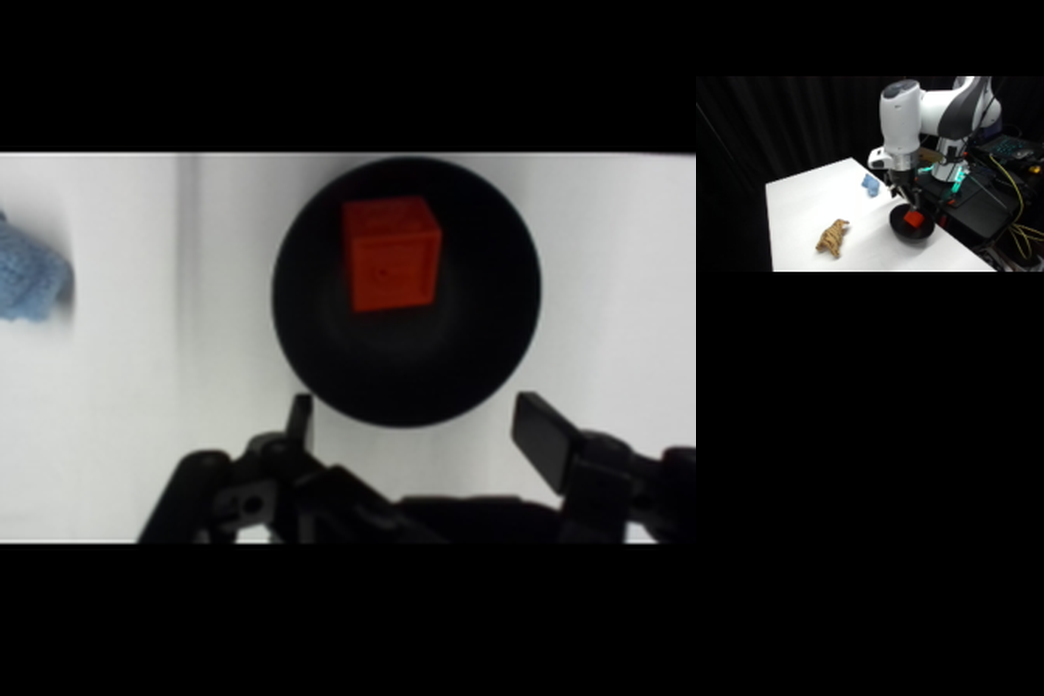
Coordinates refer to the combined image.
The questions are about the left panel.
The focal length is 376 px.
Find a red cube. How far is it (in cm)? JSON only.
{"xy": [392, 253], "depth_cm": 22.8}
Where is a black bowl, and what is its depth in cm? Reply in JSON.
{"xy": [315, 349], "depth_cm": 27.6}
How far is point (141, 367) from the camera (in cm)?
30.5
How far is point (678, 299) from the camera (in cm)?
31.2
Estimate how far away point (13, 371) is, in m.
0.30
